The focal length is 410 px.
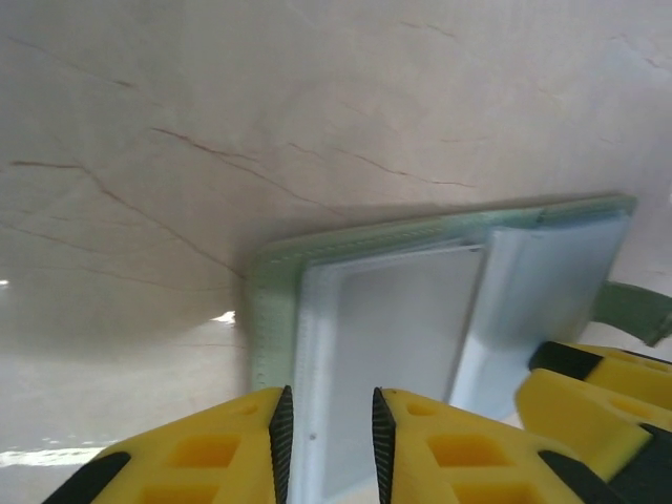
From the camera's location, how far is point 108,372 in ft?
0.32

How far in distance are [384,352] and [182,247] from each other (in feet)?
0.23

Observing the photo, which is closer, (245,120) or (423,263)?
(245,120)

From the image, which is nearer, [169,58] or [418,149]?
[169,58]

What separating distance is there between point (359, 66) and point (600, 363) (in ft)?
0.48

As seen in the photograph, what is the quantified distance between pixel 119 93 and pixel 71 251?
0.03m

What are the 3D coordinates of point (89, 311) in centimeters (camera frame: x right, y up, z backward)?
(-5.2, -1.2, -8.8)

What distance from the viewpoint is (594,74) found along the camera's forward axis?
0.415ft

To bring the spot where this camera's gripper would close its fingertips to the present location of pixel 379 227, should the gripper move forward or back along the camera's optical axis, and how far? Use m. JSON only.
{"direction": "forward", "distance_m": 0.021}

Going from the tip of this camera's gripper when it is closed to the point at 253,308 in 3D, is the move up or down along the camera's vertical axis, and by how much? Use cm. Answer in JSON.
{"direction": "up", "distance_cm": 2.1}

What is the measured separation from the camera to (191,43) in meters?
0.07

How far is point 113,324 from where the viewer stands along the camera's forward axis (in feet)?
0.30

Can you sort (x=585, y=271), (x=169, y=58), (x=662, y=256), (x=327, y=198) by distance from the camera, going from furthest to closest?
(x=662, y=256), (x=585, y=271), (x=327, y=198), (x=169, y=58)

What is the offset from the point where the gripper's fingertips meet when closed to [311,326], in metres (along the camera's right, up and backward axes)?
(-0.006, 0.016, -0.018)

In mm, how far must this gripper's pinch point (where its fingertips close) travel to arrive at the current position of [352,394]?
38

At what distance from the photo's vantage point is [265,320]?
0.11 meters

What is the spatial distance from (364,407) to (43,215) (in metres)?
0.10

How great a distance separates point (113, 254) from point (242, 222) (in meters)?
0.03

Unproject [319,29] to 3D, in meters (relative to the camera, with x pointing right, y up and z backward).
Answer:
(-0.002, 0.046, -0.085)

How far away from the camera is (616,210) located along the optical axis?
0.17 m

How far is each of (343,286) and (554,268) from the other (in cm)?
9.2

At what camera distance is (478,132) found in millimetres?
116

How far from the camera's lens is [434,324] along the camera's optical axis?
0.14 m

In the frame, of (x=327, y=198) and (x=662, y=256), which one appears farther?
(x=662, y=256)

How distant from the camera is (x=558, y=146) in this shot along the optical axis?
0.13m

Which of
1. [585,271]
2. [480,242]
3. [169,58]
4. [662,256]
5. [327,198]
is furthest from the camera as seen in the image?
[662,256]

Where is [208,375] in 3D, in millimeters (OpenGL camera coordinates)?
(-32, -33, -110)
